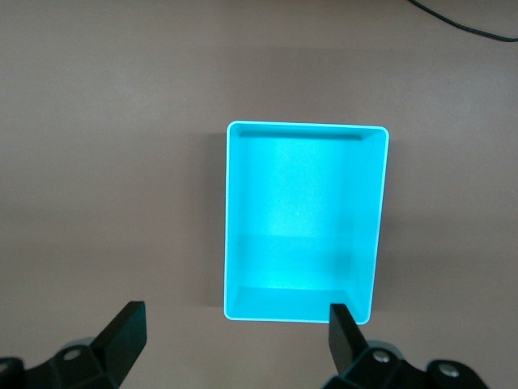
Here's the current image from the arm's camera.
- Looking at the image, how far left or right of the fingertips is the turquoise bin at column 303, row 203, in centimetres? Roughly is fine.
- right: 9 cm
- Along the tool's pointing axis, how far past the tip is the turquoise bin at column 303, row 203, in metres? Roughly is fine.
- 0.41 m
